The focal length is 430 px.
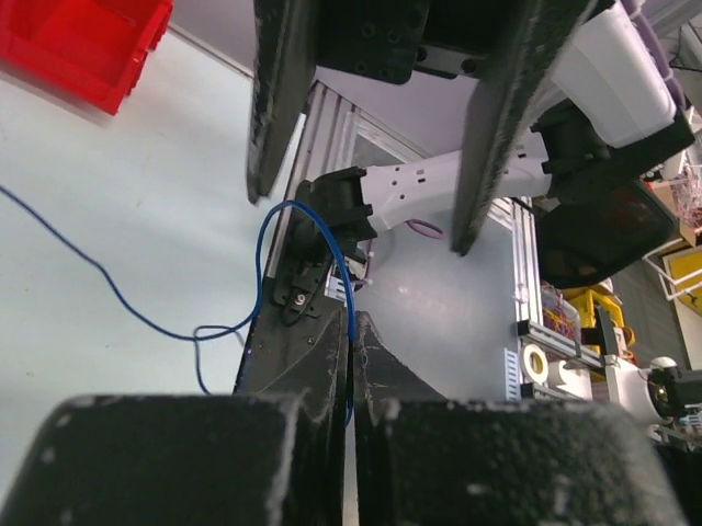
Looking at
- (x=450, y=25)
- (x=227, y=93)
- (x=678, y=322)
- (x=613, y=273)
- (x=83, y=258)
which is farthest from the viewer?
(x=678, y=322)

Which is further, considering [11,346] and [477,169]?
[11,346]

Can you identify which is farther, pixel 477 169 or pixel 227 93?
pixel 227 93

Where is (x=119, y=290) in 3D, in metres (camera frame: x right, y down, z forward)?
(-0.246, 0.026, 0.445)

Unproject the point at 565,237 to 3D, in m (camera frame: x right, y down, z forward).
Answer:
(0.695, -0.097, 1.406)

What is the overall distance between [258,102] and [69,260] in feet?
1.33

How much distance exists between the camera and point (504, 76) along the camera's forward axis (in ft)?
0.39

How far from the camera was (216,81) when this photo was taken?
611 mm

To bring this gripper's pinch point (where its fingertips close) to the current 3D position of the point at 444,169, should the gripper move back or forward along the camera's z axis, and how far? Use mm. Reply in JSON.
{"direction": "forward", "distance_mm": 315}

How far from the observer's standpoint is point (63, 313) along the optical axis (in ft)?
1.34

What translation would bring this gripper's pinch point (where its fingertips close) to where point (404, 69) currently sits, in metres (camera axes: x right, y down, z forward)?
(0.022, -0.096, 0.021)

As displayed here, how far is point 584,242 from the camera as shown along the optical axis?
1398 mm

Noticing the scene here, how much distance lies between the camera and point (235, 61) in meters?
0.66

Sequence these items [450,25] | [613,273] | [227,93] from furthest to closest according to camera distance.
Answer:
[613,273] → [227,93] → [450,25]

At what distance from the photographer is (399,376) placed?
0.286 ft

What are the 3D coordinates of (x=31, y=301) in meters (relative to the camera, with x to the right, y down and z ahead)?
(-0.304, 0.033, 0.399)

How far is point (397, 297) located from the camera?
0.67 m

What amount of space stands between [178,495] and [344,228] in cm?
45.9

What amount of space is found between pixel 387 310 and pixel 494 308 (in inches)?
10.32

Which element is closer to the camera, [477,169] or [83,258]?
[477,169]

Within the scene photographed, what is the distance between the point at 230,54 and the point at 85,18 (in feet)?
0.66

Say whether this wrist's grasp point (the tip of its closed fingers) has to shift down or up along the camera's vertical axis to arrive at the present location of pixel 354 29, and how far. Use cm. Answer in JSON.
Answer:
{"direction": "up", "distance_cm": 10.7}

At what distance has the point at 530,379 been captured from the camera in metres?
0.78

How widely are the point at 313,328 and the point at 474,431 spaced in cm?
53.5

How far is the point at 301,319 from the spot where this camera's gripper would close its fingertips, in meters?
0.41

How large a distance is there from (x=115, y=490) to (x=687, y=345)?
4.38m

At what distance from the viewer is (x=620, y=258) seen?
1.39 meters
